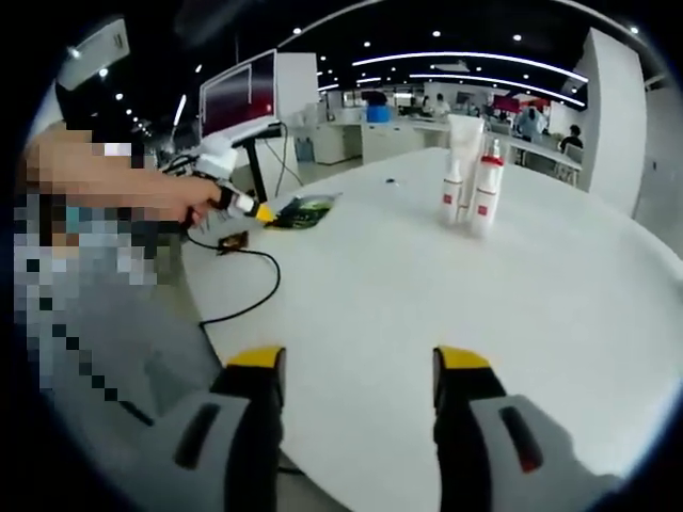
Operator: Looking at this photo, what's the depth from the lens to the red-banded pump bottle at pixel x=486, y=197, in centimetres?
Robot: That's 28.4 centimetres.
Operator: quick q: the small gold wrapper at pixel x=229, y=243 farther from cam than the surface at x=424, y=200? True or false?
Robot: false
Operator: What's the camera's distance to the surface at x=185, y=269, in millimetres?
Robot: 303 millimetres or so.
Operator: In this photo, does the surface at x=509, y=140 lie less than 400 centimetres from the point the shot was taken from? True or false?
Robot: true
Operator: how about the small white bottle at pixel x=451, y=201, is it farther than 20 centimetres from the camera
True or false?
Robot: true
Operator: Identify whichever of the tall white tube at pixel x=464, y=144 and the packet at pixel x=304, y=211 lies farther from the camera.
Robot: The packet is farther.
